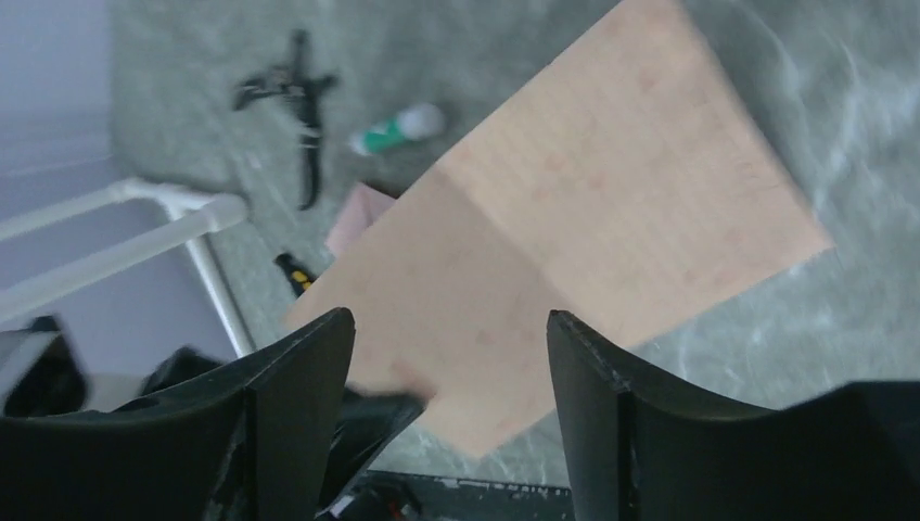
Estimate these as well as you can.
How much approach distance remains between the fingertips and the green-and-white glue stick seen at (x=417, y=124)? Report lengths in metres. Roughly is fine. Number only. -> 0.18
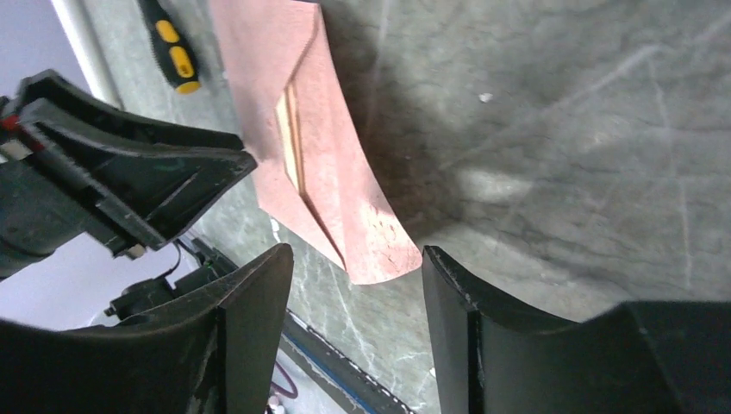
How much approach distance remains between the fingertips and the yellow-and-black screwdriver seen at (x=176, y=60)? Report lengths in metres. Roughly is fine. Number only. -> 0.17
